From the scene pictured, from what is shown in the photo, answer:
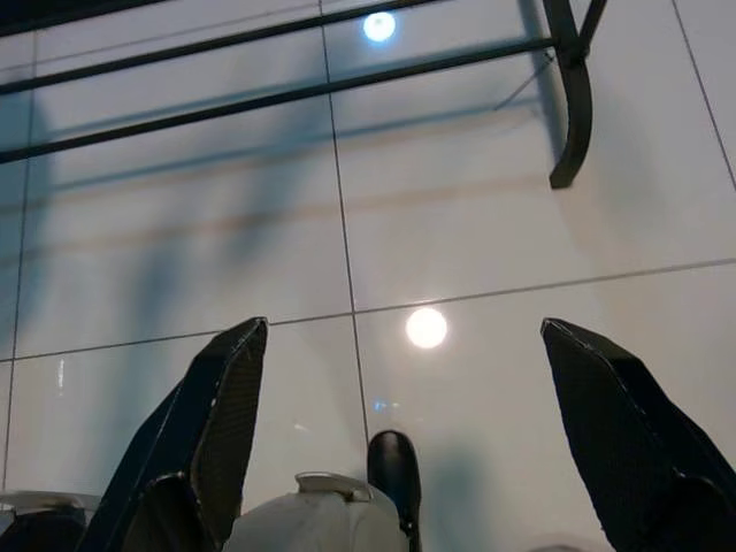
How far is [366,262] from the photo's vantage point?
27.90 inches

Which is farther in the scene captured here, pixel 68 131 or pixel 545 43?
pixel 68 131

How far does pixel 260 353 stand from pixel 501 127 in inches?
27.99

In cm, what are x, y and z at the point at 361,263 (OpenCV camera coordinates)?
(-1.3, -1.0, 70.9)

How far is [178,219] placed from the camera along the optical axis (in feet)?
2.626

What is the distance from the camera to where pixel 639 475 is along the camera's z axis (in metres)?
0.075

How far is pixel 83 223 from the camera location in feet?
2.687

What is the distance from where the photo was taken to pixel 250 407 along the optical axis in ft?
0.320

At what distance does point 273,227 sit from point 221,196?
118 mm

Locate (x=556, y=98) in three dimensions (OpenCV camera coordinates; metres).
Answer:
(0.295, -0.273, 0.731)

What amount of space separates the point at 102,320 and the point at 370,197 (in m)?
0.494

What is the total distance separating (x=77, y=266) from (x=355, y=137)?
1.755ft

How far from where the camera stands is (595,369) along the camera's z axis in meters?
0.090

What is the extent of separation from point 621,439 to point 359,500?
0.883 ft

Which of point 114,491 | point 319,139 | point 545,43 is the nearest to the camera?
point 114,491

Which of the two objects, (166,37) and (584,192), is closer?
(584,192)

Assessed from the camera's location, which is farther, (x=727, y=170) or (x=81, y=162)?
(x=81, y=162)

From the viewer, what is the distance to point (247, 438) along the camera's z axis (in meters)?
0.095

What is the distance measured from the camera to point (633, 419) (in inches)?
3.06

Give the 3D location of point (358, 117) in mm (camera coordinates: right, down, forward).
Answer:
(-20, -255, 773)

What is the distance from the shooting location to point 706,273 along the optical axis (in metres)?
0.650

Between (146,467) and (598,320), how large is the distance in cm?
68.2

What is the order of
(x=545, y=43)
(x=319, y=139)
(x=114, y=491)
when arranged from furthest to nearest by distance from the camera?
1. (x=319, y=139)
2. (x=545, y=43)
3. (x=114, y=491)
